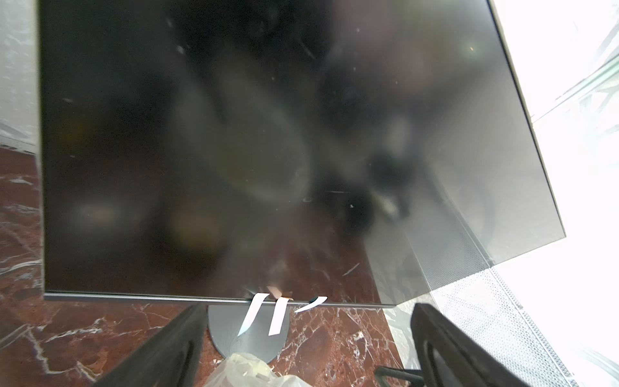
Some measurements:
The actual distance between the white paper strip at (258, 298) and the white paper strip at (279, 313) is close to 58 millimeters.
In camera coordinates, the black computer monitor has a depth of 142 millimeters.
